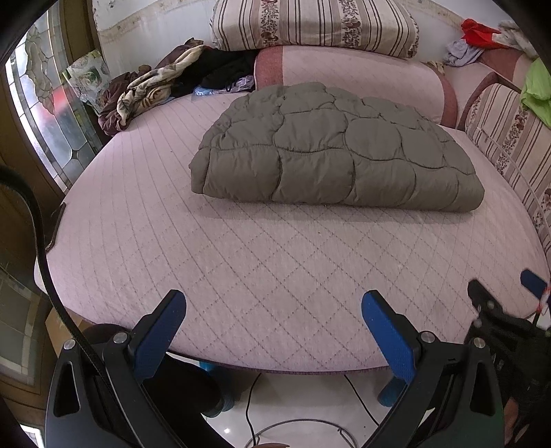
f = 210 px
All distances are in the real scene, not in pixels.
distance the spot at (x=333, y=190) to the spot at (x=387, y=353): 8.8 in.
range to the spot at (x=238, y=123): 11.9 in.
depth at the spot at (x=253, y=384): 18.9 in.
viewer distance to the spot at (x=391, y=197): 10.5 in.
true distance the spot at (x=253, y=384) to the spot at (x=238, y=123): 24.9 in.
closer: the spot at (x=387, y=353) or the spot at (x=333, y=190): The spot at (x=387, y=353).
